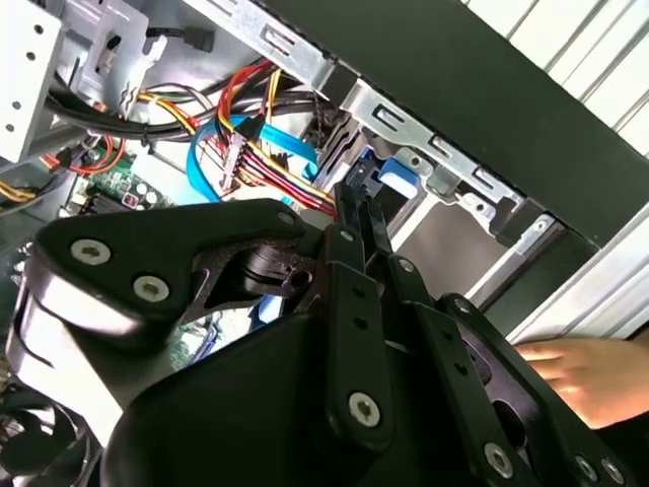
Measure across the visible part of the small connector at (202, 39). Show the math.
True span: about 2.1 cm
Opposite edges: (184, 35), (214, 43)
Span in the image = sqrt((214 - 184)^2 + (43 - 35)^2) = 31 px
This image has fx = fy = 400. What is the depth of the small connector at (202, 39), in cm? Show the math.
Depth = focal length * true span / span in the image = 400 * 2.1 / 31 = 27.1 cm
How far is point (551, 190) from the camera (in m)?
0.154
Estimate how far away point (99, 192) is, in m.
0.318
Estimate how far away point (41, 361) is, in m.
0.074
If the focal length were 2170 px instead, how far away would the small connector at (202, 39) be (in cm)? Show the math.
Depth = focal length * true span / span in the image = 2170 * 2.1 / 31 = 147.0 cm
